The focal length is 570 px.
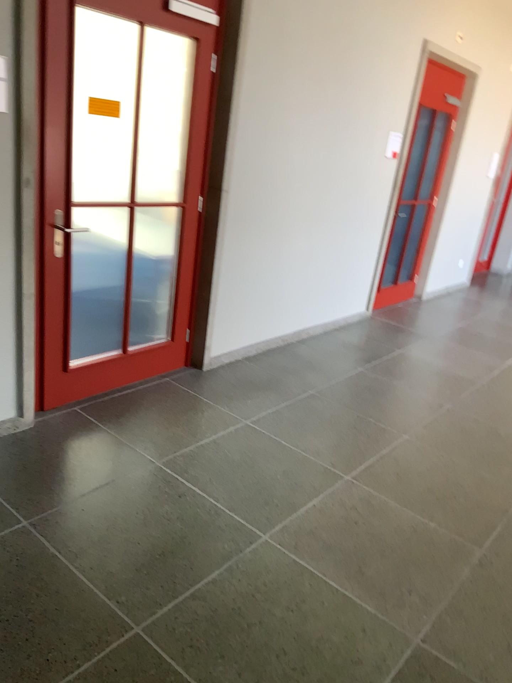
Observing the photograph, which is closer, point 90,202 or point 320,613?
point 320,613

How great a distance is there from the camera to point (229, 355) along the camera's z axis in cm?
409

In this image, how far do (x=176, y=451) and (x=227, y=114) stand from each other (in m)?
1.98

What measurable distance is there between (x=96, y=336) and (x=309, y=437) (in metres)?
1.32

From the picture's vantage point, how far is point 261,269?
409cm

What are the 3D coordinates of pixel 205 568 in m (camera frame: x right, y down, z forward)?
(-0.19, 0.89, 2.15)

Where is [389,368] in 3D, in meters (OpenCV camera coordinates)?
(1.03, 0.26, 4.34)

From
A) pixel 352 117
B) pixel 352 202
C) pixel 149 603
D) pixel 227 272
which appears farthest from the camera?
pixel 352 202

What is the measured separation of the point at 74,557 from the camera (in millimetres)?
2094

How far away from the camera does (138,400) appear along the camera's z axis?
3330 millimetres

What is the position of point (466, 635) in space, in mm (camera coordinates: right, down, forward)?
(755, 1073, 2018)

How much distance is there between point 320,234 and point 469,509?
2.48 metres

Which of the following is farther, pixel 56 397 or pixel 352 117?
pixel 352 117

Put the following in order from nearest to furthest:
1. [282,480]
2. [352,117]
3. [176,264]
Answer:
1. [282,480]
2. [176,264]
3. [352,117]

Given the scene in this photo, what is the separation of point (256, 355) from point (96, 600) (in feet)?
8.23

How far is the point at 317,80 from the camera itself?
12.7 feet

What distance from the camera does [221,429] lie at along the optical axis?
314cm

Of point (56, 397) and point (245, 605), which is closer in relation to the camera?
point (245, 605)

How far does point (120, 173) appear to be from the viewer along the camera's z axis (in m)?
2.94

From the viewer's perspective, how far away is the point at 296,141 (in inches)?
155

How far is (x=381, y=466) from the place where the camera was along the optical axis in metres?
3.01

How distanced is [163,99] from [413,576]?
2647 millimetres

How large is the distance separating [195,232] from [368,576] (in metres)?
2.21
